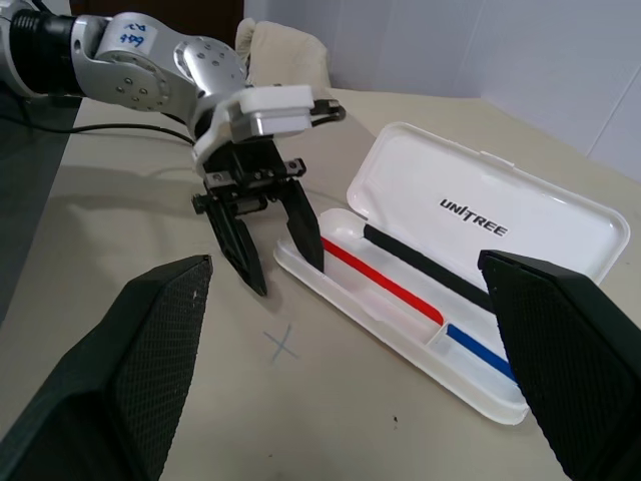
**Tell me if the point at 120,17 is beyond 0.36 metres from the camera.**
no

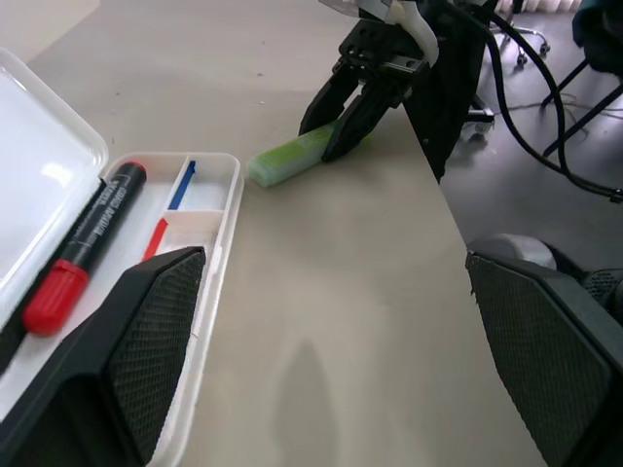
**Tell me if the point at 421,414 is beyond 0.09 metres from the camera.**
yes

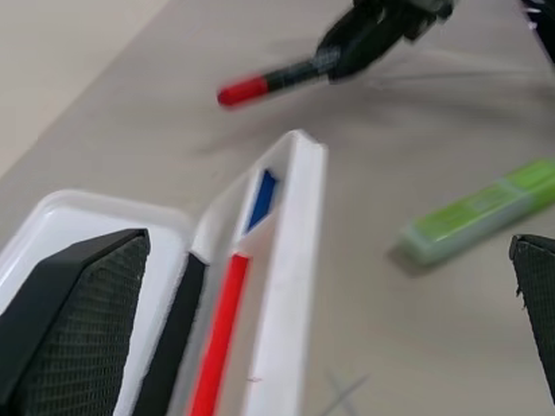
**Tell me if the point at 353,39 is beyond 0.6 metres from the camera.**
no

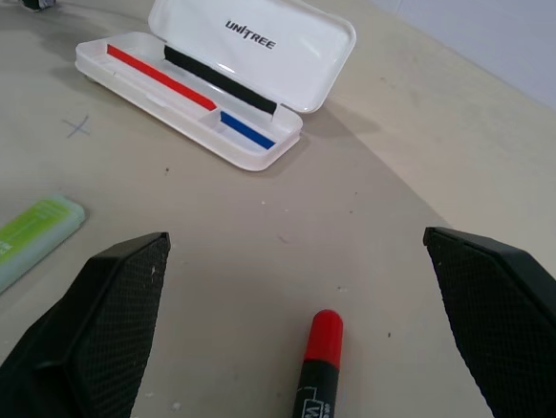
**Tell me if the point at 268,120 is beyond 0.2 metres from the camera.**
yes

